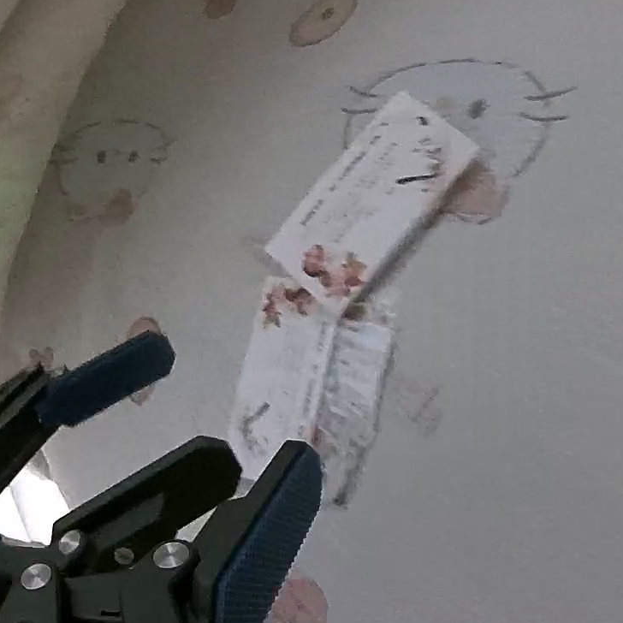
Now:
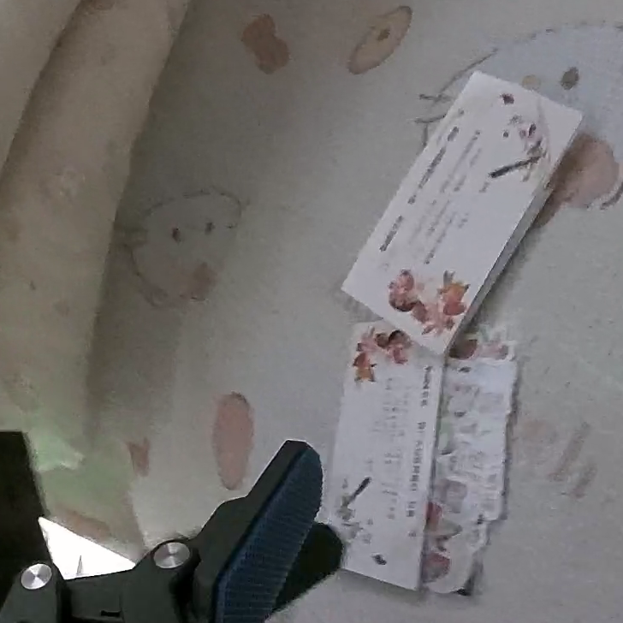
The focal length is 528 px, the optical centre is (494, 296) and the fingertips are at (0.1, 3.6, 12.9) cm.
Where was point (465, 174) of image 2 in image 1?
[378, 176]
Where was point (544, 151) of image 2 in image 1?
[443, 171]
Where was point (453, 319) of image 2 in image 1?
[351, 289]
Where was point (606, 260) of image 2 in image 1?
[474, 266]
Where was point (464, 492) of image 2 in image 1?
[344, 422]
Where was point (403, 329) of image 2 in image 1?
[308, 288]
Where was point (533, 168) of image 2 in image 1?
[432, 182]
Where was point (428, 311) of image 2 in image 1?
[332, 279]
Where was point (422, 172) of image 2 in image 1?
[344, 167]
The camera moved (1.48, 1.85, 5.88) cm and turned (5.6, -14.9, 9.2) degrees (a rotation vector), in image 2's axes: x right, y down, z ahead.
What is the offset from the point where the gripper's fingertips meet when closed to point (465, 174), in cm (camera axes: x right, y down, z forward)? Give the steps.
Match in image 1: (378, 176)
Lens distortion: small
With the camera's turn undone = (378, 176) rotated by (-5.6, 14.9, -9.2) degrees = (505, 240)
Disparity in y = 240 - 174 = 66 px
Pixels from centre = 240 - 296 = -56 px
Depth = (focal length × move down - pixels from centre × move ahead) / disparity = (528 × 1.85 - (-56) × 5.88) / 66 = (976.8 - (-329.28)) / 66 = 1306.08 / 66 = 19.8 cm
Right of the camera = (x - centre x) × depth / focal length = (465 - 494) × 19.8 / 528 = -1.1 cm
Down from the camera = (y - centre y) × depth / focal length = (174 - 296) × 19.8 / 528 = -4.6 cm
From the fingertips = (right, down, depth) - fingertips = (-1.1, -4.6, 19.8) - (0.1, 3.6, 12.9) = (-1.2, -8.2, 6.9) cm
Would the fingertips close on that exact spot? no
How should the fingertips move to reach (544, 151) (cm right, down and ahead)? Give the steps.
Match in image 1: (443, 171)
Lens distortion: small
With the camera's turn undone = (443, 171) rotated by (-5.6, 14.9, -9.2) degrees = (565, 223)
Disparity in y = 223 - 151 = 72 px
Pixels from centre = 223 - 296 = -73 px
Depth = (focal length × move down - pixels from centre × move ahead) / disparity = (528 × 1.85 - (-73) × 5.88) / 72 = (976.8 - (-429.24)) / 72 = 1406.04 / 72 = 19.5 cm
Right of the camera = (x - centre x) × depth / focal length = (544 - 494) × 19.5 / 528 = 1.8 cm
Down from the camera = (y - centre y) × depth / focal length = (151 - 296) × 19.5 / 528 = -5.4 cm
From the fingertips = (right, down, depth) - fingertips = (1.8, -5.4, 19.5) - (0.1, 3.6, 12.9) = (1.7, -9.0, 6.6) cm
Would the fingertips close on that exact spot? no
